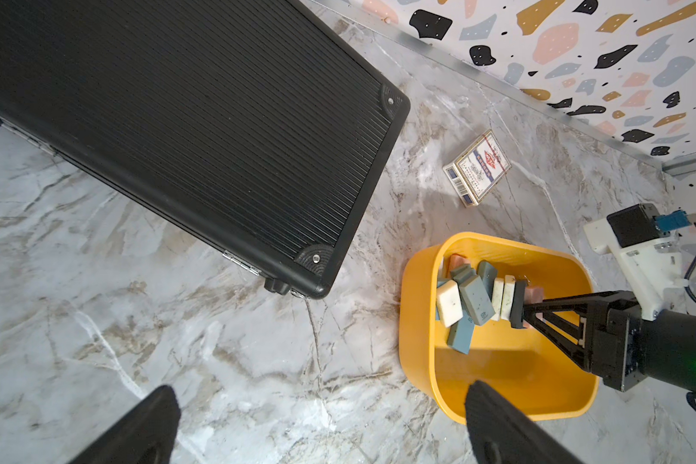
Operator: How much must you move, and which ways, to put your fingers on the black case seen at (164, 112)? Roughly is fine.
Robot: It's 11 cm left, 7 cm up and 15 cm forward.
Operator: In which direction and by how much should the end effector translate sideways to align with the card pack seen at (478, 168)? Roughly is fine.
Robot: My estimate is 20 cm right.
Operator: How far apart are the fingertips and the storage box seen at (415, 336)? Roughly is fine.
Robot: Around 20 cm to the storage box seen at (415, 336).
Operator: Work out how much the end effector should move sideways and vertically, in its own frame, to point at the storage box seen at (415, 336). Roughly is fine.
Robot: The in-plane displacement from the gripper axis to the storage box seen at (415, 336) amounts to 9 cm right and 11 cm down.
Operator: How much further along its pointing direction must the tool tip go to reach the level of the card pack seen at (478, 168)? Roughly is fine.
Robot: 30 cm in the pointing direction.
